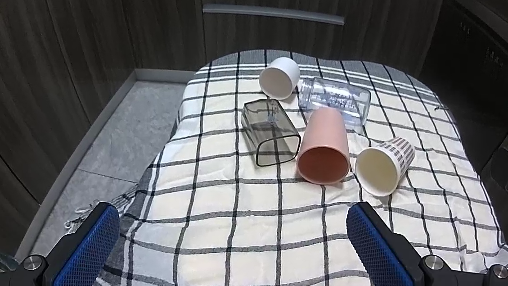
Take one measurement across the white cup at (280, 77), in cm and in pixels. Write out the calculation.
Real span ≈ 6.4 cm
Edge pixels: (265, 68), (295, 86)
Apparent span = √((295 − 265)² + (86 − 68)²) = 35 px
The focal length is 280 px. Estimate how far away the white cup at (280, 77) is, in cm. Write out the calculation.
Depth = focal length × real span ÷ apparent span = 280 × 6.4 ÷ 35 = 51.2 cm
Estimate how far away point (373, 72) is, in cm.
60.9
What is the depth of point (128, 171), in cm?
102.1
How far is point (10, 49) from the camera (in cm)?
57.6
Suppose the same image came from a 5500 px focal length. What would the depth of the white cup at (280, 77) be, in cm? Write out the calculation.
Depth = focal length × real span ÷ apparent span = 5500 × 6.4 ÷ 35 = 1005.7 cm
